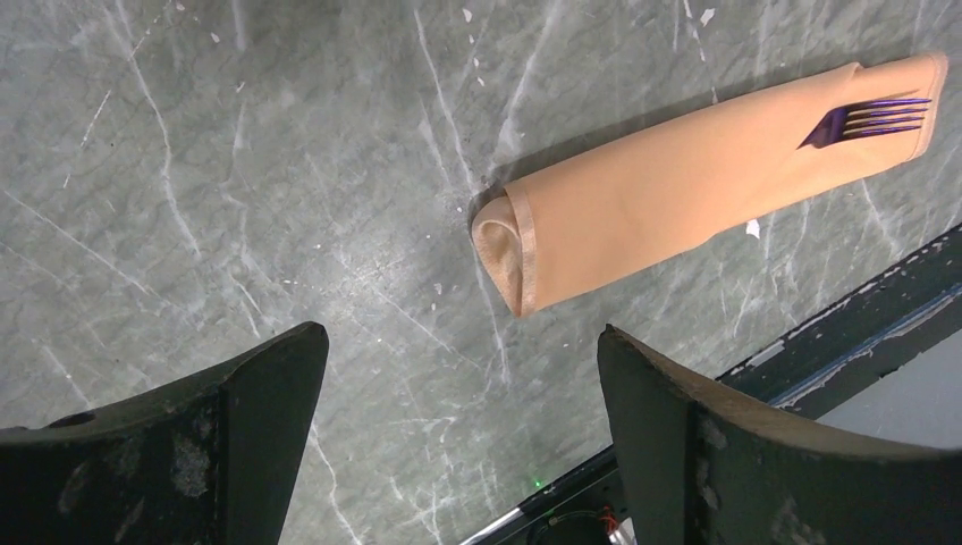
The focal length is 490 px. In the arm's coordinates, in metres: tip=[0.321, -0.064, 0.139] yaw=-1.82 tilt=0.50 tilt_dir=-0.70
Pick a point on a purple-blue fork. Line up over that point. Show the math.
Purple-blue fork: at (872, 118)
Where the gripper would land: (413, 207)
Error right in the image ≈ 0.273 m
Error up in the image ≈ 0.043 m
Image right, in the arm's axes = (cos(yaw), sin(yaw)) = (cos(-1.82), sin(-1.82)) = (-0.247, -0.969)
Image up, in the arm's axes = (-sin(yaw), cos(yaw)) = (0.969, -0.247)
Move = error right × image right + error up × image up = 0.273 × (-0.247, -0.969) + 0.043 × (0.969, -0.247) = (-0.026, -0.275) m
Target = tip + move = (0.321, -0.064) + (-0.026, -0.275) = (0.295, -0.339) m
Length of the move = √((-0.026)² + (-0.275)²) = 0.276 m
Lined up before the move (within 0.02 m)? 0.276 ≥ 0.02, so no
